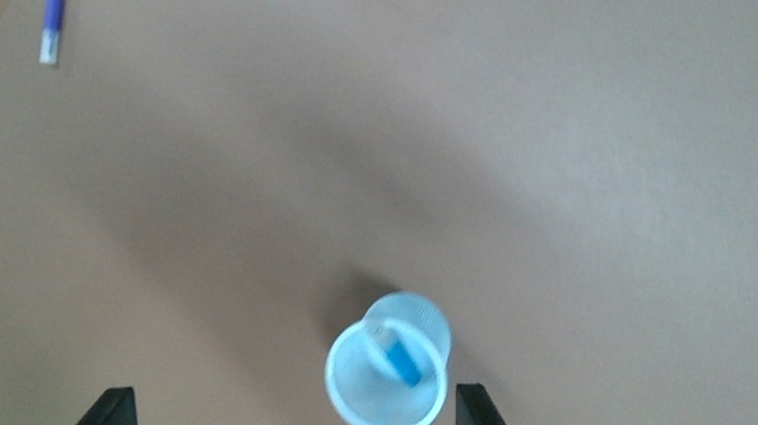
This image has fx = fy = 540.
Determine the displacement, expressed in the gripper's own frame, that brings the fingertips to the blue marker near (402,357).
right: 7.5 cm, down: 11.7 cm, forward: 29.9 cm
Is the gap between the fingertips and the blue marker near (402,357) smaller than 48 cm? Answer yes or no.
yes
